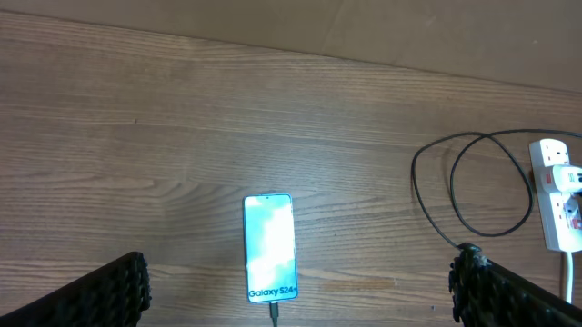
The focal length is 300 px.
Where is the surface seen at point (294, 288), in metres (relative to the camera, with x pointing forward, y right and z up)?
(0.444, 0.003, -0.187)

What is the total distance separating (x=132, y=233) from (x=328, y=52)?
44.8cm

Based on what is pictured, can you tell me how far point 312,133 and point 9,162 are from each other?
45.8 centimetres

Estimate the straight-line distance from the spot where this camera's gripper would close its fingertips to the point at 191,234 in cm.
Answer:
38.8

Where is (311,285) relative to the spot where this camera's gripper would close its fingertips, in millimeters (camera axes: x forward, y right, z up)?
(362, 31, -155)

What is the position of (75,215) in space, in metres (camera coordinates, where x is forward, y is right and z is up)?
(0.424, -0.314, -0.075)

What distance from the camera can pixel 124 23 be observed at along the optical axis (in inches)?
19.35

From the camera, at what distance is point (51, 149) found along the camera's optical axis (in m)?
0.44

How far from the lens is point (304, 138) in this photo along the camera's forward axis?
20.06 inches

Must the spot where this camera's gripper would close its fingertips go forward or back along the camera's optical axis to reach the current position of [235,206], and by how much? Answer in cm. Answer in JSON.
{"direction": "forward", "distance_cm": 37.0}

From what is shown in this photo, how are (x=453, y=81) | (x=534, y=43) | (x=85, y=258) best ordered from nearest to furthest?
(x=85, y=258)
(x=534, y=43)
(x=453, y=81)

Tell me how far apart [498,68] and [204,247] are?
63.1 cm

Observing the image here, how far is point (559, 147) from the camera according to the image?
0.56 meters

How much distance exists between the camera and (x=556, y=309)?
0.06 metres

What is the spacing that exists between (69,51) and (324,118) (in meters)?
0.43

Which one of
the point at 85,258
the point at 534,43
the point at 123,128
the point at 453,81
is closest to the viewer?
the point at 85,258

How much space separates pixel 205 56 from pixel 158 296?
391 millimetres

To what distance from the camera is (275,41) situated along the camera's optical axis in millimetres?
520

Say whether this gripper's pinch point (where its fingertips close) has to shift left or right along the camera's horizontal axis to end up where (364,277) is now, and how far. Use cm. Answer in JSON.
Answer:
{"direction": "right", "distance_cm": 11.7}

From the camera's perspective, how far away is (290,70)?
535mm

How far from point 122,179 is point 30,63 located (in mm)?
240

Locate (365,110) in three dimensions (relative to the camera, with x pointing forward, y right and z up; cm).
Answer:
(54.2, 13.4, 9.9)

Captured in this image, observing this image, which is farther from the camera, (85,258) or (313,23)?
(313,23)

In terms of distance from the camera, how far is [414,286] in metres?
0.48

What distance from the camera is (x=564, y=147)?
0.57m

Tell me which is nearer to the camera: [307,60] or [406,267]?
[406,267]

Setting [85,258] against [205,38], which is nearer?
[85,258]
